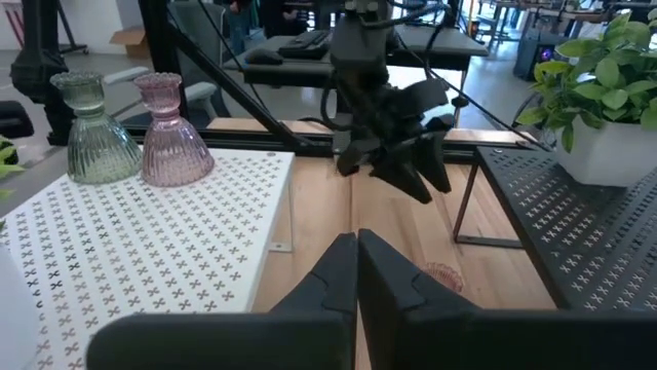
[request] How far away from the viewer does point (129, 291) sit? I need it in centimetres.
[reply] ~20.1 centimetres
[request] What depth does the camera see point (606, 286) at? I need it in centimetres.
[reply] ~21.9 centimetres
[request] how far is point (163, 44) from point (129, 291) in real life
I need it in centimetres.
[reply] ~49.6 centimetres
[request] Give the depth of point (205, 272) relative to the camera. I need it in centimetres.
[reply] ~21.6 centimetres
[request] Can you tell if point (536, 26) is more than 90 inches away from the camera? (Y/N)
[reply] Y
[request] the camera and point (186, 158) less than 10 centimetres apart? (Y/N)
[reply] N
